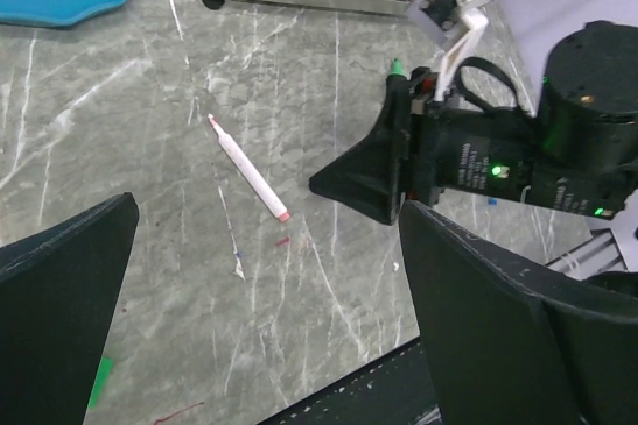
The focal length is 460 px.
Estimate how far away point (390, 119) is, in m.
0.304
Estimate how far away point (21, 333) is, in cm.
8.6
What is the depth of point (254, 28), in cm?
47.0
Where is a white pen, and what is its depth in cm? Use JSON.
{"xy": [236, 154], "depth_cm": 40.7}
